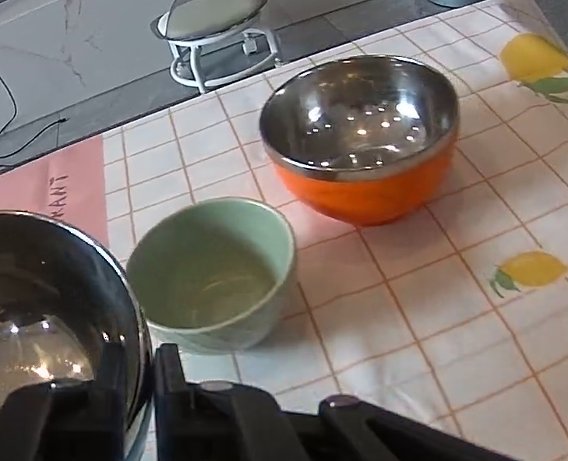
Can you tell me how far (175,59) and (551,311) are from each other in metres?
1.255

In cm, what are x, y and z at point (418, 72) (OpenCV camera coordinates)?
(9.3, -10.2, 37.4)

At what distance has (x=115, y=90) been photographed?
1.503 m

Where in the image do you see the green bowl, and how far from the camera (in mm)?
(214,275), 354 mm

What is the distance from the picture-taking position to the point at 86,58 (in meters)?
1.431

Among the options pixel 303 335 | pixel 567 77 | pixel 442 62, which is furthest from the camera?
pixel 442 62

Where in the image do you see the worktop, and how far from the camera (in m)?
(541, 364), 0.282 m

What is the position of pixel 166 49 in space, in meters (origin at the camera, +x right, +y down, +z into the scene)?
(-0.301, -0.485, 1.489)

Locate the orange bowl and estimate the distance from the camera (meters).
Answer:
(362, 146), 0.379 meters

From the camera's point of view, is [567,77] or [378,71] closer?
[378,71]

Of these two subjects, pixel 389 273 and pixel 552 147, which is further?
pixel 552 147

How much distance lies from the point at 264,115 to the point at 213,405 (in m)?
0.295

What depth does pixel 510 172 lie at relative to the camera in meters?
0.388

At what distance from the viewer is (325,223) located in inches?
15.40

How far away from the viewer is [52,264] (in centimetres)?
16.9

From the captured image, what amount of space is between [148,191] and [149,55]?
113.5cm

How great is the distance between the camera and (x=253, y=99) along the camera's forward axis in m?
0.525

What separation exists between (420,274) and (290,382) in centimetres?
10.1

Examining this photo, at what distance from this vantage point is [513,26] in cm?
52.1

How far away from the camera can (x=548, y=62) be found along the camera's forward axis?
466mm
